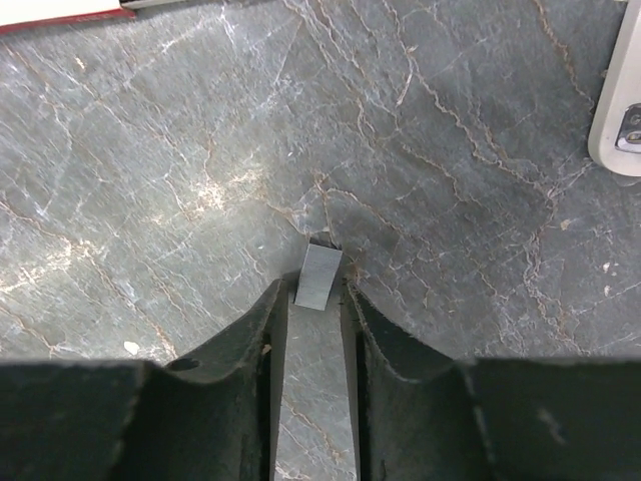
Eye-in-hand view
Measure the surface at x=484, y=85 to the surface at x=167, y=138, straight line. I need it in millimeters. 103 millimeters.
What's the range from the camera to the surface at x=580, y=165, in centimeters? 13 centimeters.
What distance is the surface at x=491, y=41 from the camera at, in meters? 0.11 meters.
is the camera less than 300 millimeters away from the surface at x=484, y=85 Yep.
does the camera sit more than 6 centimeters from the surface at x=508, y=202 Yep.
